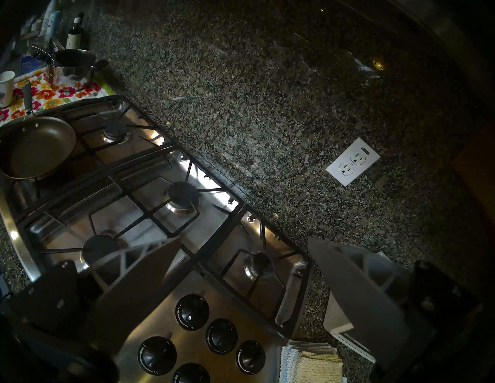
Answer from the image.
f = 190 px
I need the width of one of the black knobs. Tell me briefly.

roughly 2.6 inches

